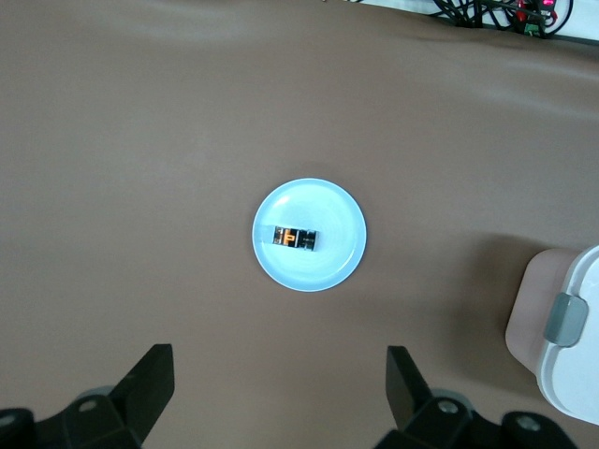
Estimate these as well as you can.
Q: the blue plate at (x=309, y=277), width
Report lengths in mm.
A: It measures about 188 mm.
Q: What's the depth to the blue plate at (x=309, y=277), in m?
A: 0.610 m.
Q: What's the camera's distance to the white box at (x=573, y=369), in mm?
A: 458 mm.
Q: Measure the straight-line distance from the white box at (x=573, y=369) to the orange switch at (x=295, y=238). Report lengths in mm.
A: Best guess: 410 mm.
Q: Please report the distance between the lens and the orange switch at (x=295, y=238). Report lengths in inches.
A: 22.6 in from the camera.
